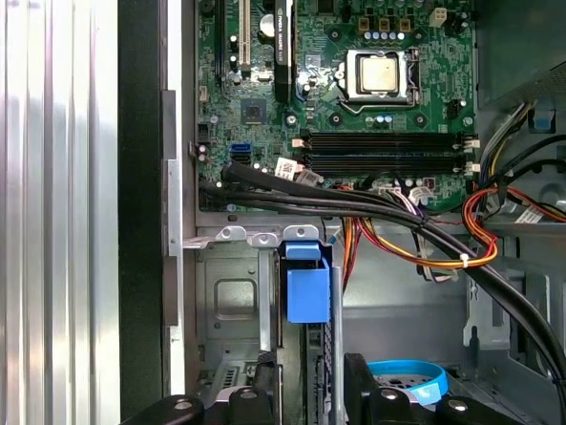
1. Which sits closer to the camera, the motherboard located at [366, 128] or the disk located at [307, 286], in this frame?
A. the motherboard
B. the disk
B
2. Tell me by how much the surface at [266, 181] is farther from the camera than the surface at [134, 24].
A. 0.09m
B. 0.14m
A
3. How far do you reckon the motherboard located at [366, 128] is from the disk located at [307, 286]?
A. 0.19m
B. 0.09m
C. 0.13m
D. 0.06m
A
